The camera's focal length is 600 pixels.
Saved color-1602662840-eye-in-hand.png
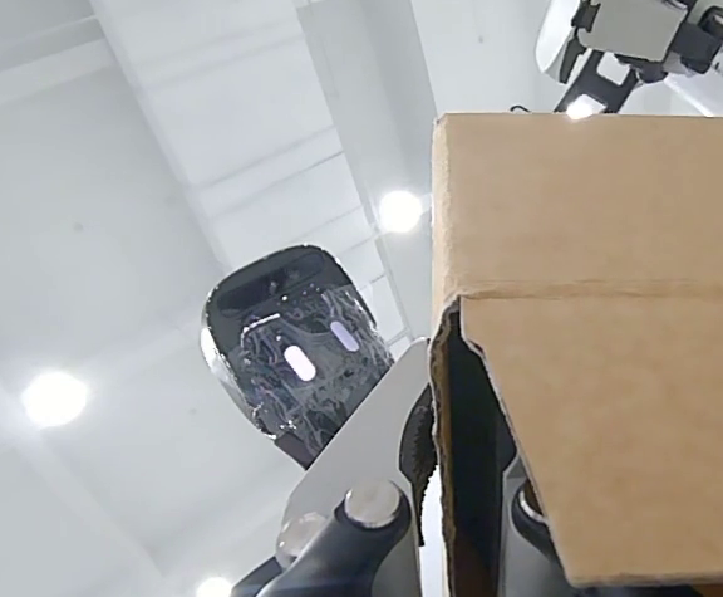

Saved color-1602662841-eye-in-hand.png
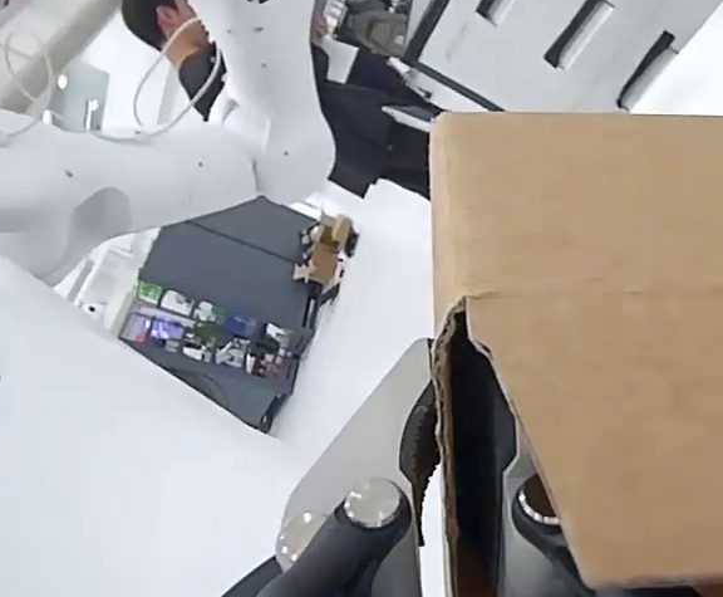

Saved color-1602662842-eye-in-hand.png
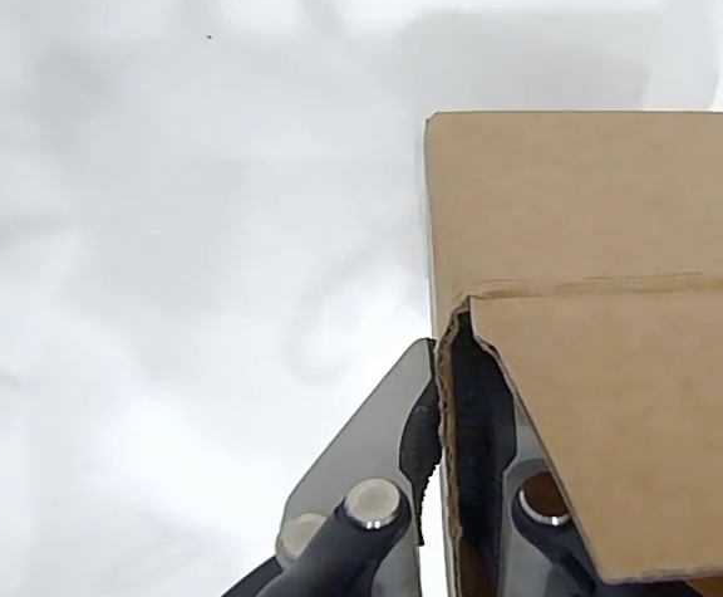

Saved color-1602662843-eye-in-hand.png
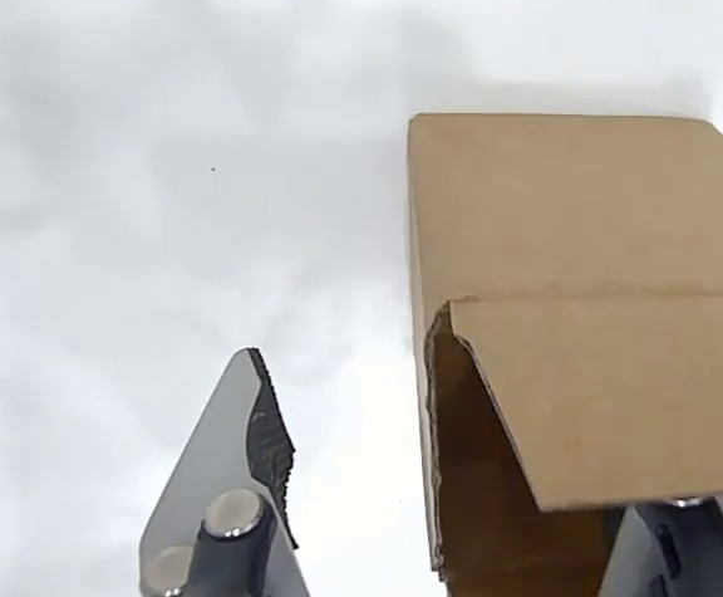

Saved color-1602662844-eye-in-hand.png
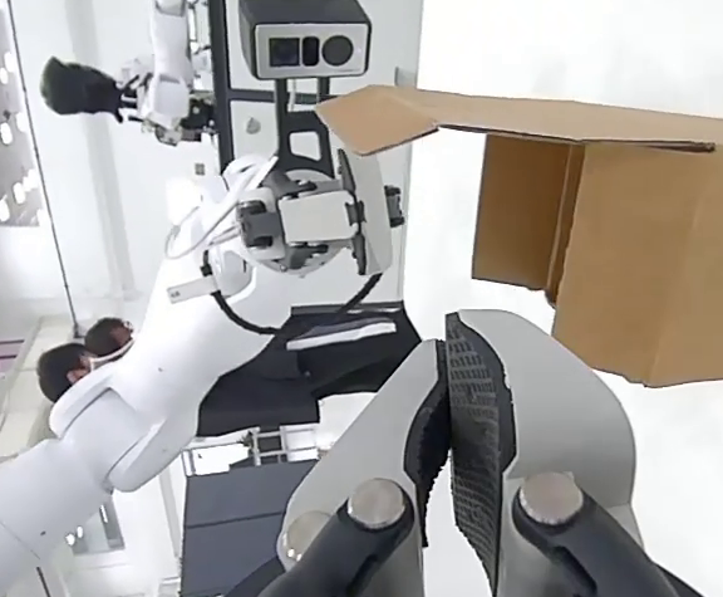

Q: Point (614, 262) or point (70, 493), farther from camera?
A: Point (70, 493)
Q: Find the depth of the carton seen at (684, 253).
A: 0.17 m
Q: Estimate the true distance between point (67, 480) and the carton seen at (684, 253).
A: 0.59 m
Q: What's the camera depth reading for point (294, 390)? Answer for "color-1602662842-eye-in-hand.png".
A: 0.23 m
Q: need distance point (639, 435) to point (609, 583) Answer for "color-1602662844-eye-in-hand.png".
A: 0.28 m
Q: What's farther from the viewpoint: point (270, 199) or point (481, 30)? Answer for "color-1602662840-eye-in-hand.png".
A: Point (481, 30)
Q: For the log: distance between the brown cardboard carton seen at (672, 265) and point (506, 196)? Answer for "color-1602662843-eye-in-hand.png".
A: 0.04 m
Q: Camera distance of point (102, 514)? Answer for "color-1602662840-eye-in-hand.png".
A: 3.53 m
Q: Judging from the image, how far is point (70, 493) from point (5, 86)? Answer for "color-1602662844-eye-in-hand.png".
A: 6.22 m
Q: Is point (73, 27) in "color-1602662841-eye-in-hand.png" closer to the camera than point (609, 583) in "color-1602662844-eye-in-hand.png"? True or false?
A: False
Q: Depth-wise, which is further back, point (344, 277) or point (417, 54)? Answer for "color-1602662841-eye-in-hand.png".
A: Point (344, 277)
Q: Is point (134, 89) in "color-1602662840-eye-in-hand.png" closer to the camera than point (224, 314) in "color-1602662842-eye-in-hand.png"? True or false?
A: False
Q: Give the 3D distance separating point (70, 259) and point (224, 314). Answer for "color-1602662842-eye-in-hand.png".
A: 0.04 m
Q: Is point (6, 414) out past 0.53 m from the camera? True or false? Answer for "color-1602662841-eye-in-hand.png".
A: False
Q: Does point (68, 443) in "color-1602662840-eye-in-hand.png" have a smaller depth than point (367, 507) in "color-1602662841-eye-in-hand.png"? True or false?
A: False
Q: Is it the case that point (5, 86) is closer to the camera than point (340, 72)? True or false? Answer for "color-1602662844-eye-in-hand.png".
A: False
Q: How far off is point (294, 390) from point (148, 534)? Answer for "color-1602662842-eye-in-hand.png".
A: 0.11 m
